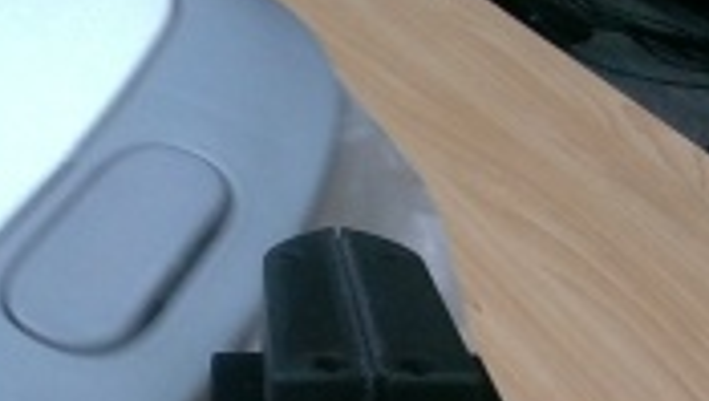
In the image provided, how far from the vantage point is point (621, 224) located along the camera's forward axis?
499 millimetres

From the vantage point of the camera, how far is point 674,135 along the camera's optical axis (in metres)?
0.561

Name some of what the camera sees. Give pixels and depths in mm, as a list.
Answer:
- oval button [111, 245]: 122 mm

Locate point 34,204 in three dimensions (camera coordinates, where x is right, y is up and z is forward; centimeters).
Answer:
(-4.7, 0.0, 12.6)

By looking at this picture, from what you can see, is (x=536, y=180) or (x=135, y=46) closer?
(x=135, y=46)

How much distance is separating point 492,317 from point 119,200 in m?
0.338

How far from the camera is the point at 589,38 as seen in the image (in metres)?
1.729

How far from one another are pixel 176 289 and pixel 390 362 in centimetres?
4.8

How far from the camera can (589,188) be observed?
1.712 feet

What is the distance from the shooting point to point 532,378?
16.42 inches

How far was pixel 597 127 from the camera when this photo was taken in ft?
1.859

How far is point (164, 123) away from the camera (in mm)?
143

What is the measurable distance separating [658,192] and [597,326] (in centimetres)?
11.5

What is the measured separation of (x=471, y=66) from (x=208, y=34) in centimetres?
46.5

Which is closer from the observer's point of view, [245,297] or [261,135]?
[245,297]

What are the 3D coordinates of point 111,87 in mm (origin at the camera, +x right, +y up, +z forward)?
(-41, 19, 148)

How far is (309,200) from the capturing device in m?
0.139
